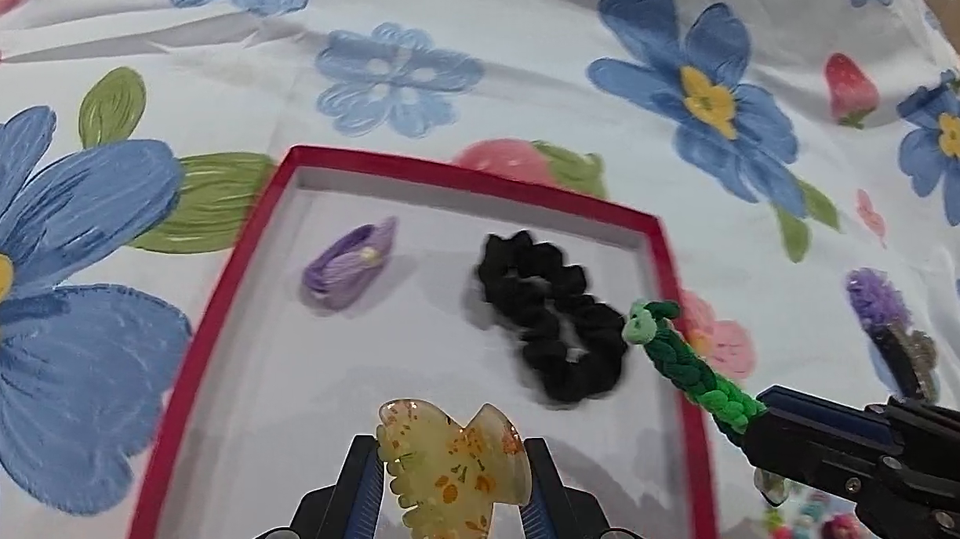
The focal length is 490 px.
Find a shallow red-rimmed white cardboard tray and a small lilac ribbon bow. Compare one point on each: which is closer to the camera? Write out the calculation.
Shallow red-rimmed white cardboard tray: pixel (301, 414), depth ~ 18.4 cm
Small lilac ribbon bow: pixel (349, 268), depth ~ 20.5 cm
Depths: 18.4 < 20.5
Closer to the camera: shallow red-rimmed white cardboard tray
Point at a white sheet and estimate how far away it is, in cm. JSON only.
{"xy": [470, 9], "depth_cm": 31.9}
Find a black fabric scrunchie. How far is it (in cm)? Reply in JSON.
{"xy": [549, 315], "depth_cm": 21.3}
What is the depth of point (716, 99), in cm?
38.7
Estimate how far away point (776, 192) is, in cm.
36.3
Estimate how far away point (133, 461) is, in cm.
15.2
